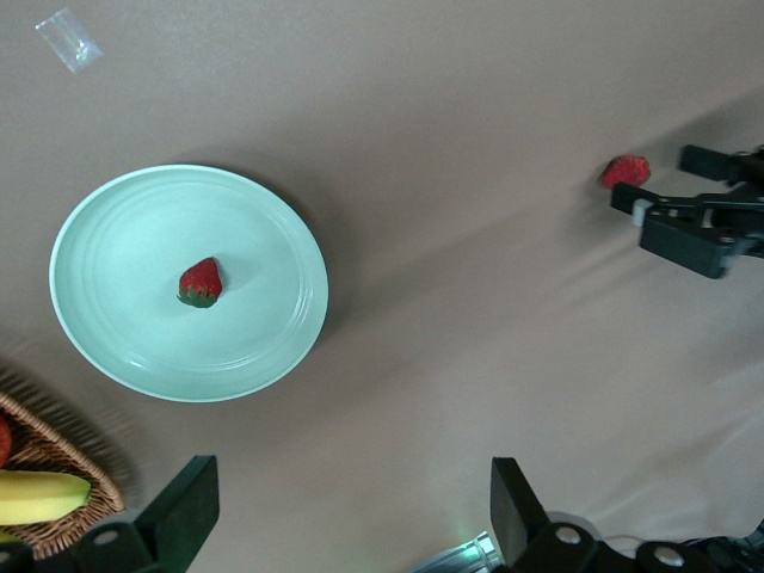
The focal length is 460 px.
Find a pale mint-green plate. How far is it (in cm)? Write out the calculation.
Position in the image: (158, 220)
Edge pixels: (50, 283), (327, 283)
Apparent size = 327 - 50 = 277 px
Real size ~ 19.8 cm
Distance from the camera = focal length * real size / apparent size = 460 * 19.8 / 277 = 32.9 cm
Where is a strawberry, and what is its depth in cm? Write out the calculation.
Position in the image: (199, 281)
Edge pixels: (199, 262), (199, 307)
Apparent size = 307 - 262 = 45 px
Real size ~ 3.5 cm
Distance from the camera = focal length * real size / apparent size = 460 * 3.5 / 45 = 35.8 cm
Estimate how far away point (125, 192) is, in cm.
32.4
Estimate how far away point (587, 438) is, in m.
0.561
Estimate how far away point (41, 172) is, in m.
0.319
